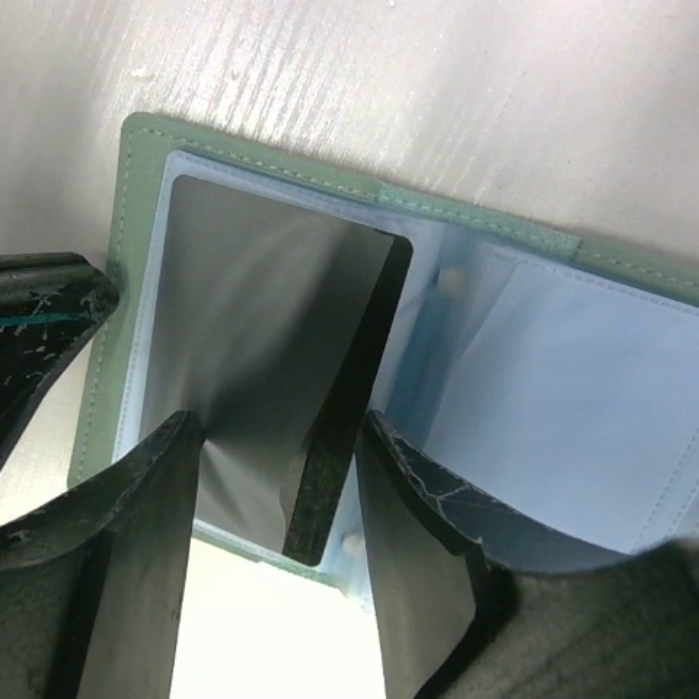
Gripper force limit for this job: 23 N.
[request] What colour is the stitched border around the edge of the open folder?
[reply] Green
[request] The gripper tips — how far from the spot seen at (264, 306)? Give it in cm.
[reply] about 3cm
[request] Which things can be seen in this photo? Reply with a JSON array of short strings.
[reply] ["open folder with clear sleeves", "dark flat rectangular object", "black gripper fingers", "pale table surface"]
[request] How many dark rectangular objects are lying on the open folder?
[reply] One
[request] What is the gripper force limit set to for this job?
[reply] The gripper force limit is set to 23 N.
